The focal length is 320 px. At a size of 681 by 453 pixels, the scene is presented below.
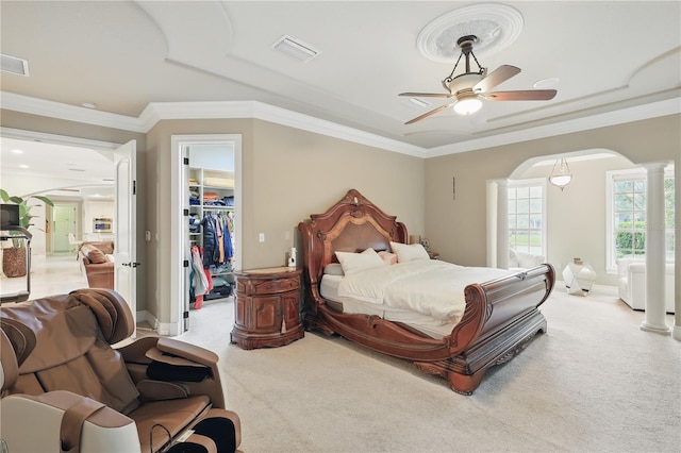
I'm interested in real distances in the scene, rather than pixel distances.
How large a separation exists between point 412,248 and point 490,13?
334 centimetres

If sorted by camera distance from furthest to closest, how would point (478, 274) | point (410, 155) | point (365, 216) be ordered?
1. point (410, 155)
2. point (365, 216)
3. point (478, 274)

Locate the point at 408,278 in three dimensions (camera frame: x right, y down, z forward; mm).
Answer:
(737, 563, 3477)

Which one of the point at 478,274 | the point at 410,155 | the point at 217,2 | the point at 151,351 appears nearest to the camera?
the point at 151,351

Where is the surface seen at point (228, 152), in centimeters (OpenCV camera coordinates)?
(-171, -113, 485)

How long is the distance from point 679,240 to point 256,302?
491cm

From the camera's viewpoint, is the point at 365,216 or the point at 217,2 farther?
the point at 365,216

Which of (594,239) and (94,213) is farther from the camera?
(94,213)

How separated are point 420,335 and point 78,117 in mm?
4605

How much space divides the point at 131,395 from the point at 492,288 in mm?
2501

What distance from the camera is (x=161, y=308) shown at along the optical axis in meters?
3.88

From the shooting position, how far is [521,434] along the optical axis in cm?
204

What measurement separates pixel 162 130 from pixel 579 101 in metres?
4.97

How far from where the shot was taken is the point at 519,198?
7355 millimetres

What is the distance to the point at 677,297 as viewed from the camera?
3.77 metres

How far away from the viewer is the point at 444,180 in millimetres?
5953

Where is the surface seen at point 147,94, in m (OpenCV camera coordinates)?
(-2.09, -1.43, 3.44)

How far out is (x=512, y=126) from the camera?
15.4 ft

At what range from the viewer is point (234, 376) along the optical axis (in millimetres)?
2814

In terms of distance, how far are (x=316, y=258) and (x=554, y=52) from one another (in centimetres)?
321

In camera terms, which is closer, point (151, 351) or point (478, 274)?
point (151, 351)

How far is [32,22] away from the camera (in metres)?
2.21

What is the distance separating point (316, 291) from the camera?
13.2 feet
